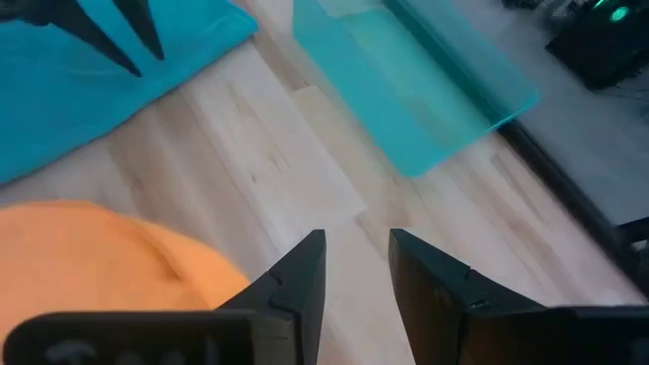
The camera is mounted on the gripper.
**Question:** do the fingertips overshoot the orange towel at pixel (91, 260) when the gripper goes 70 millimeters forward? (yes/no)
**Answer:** no

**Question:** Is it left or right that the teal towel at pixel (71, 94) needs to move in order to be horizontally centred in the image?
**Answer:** right

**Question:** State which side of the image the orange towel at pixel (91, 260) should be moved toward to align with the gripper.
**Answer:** right

